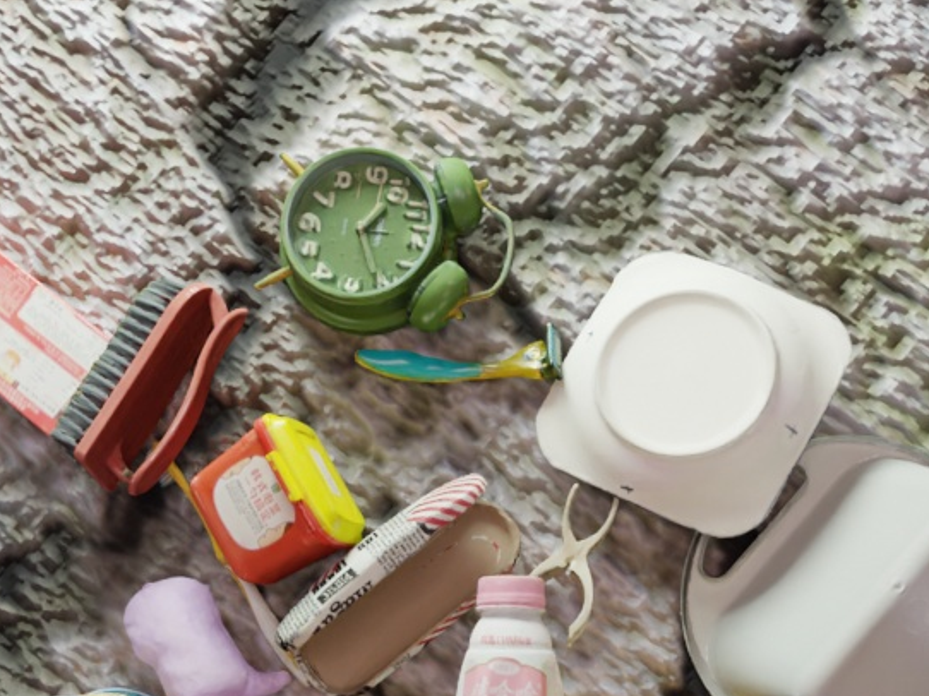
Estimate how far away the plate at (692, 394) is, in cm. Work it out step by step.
Opposite edges: (748, 275), (637, 506)
Physical size parallel to the image plane ≈ 15.7 cm
Apparent size = √((748 − 637)² + (506 − 275)²) = 256 px
Focal length ≈ 1570 px
Depth = focal length × physical size / apparent size = 1570 × 15.7 / 256 = 96.3 cm
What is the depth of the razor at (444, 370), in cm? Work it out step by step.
Opposite edges: (357, 364), (559, 336)
Physical size parallel to the image plane ≈ 13.0 cm
Apparent size = √((559 − 357)² + (364 − 336)²) = 204 px
Depth = focal length × physical size / apparent size = 1570 × 13.0 / 204 = 100.0 cm
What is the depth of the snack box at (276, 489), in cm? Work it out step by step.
Opposite edges: (260, 417), (332, 553)
Physical size parallel to the image plane ≈ 9.6 cm
Apparent size = √((332 − 260)² + (553 − 417)²) = 154 px
Depth = focal length × physical size / apparent size = 1570 × 9.6 / 154 = 97.9 cm
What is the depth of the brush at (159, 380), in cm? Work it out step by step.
Opposite edges: (217, 289), (90, 475)
Physical size parallel to the image plane ≈ 14.4 cm
Apparent size = √((217 − 90)² + (475 − 289)²) = 225 px
Depth = focal length × physical size / apparent size = 1570 × 14.4 / 225 = 100.5 cm
